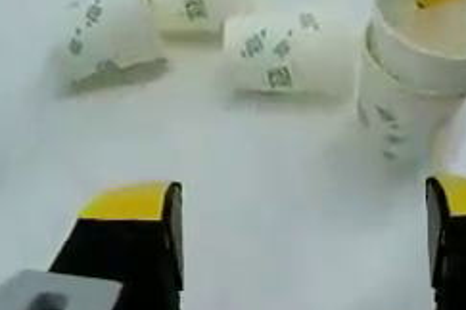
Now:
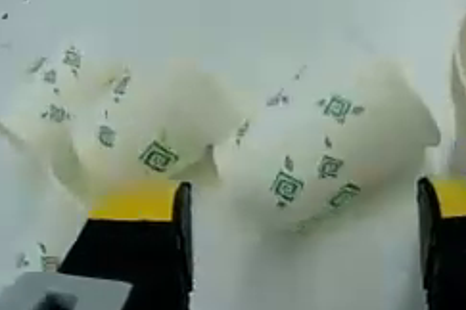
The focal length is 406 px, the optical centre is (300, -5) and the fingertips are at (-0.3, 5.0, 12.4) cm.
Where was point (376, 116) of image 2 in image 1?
[326, 41]
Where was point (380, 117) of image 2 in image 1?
[328, 44]
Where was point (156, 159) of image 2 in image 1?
[193, 8]
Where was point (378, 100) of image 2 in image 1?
[331, 33]
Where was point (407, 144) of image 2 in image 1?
[338, 73]
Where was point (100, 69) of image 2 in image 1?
out of view
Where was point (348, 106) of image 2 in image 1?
[312, 21]
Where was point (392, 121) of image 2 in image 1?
[333, 50]
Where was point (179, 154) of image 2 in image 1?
[208, 13]
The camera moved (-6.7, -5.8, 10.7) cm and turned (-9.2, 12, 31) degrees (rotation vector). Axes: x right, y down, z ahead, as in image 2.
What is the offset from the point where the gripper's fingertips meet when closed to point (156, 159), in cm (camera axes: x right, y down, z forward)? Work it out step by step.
In image 1: (193, 8)
Lens distortion: too large to triangulate
Depth by eye ≈ 17.5 cm
Right of the camera ≈ -6.9 cm
Down from the camera ≈ 7.9 cm
Offset = (right, down, depth) − fingertips = (-6.9, 7.9, 17.5) − (-0.3, 5.0, 12.4) = (-6.6, 2.9, 5.1) cm
Would the fingertips close on that exact spot? no
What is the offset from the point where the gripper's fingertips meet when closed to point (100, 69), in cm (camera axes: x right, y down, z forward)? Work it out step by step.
In image 1: out of view, so can't triangulate
Depth by eye ≈ 22.0 cm
Right of the camera ≈ -12.0 cm
Down from the camera ≈ 4.5 cm
Offset = (right, down, depth) − fingertips = (-12.0, 4.5, 22.0) − (-0.3, 5.0, 12.4) = (-11.7, -0.5, 9.6) cm
Would the fingertips close on that exact spot? no
